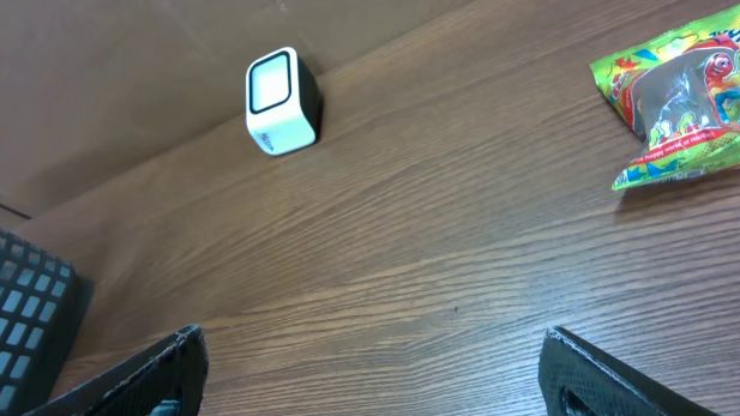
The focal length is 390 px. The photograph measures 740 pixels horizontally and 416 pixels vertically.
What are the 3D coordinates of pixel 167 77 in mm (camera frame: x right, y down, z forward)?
(-332, -214, 632)

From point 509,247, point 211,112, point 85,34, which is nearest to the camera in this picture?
point 509,247

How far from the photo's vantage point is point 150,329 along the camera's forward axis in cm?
50.8

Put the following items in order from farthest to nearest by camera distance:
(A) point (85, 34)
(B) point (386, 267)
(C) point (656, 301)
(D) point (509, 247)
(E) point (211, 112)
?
(E) point (211, 112), (A) point (85, 34), (B) point (386, 267), (D) point (509, 247), (C) point (656, 301)

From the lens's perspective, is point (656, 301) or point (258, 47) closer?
point (656, 301)

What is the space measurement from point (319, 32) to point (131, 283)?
0.470m

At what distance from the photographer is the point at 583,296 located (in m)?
0.298

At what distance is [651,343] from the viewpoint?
0.264 meters

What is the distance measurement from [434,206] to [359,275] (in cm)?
10.5

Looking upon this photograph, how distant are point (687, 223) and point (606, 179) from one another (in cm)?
6.7

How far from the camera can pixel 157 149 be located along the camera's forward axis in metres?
0.759

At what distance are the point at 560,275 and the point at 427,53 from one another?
0.355 metres

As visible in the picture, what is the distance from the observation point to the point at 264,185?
55.2 centimetres

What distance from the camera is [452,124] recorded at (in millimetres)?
448

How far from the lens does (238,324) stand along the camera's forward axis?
444 mm

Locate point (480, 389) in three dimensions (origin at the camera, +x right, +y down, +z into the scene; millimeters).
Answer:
(85, 139, 299)

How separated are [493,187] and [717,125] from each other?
0.560ft

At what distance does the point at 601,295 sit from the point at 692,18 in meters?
0.299

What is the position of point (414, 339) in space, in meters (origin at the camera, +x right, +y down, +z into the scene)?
(0.039, 0.116, 0.342)

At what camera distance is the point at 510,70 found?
1.471 ft

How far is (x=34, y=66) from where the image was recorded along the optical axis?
1.989 ft

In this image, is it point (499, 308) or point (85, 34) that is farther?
point (85, 34)

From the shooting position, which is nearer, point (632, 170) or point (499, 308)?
point (632, 170)
